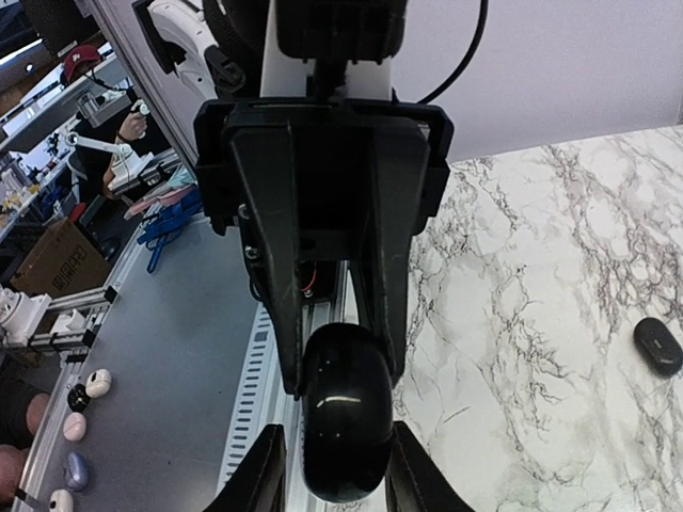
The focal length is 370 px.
Input: Work out whether pixel (472,402) or pixel (576,15) is the more distant one.
Output: Pixel (576,15).
Input: Estimate the distance between the camera and pixel (447,248).
Output: 45.7 cm.
Input: Any idea how far pixel (464,171) is from pixel (471,301)?
Output: 25.4 cm.
Input: What's the distance to pixel (464,171) from the camera position?
Output: 55.4 cm.
Input: Estimate how far from the lens pixel (453,369) is.
Output: 34.2 cm.
Input: what is distance of pixel (431,232) to the camera
Output: 48.9 cm.
Input: Estimate depth: pixel (471,301).
Output: 38.9 cm.
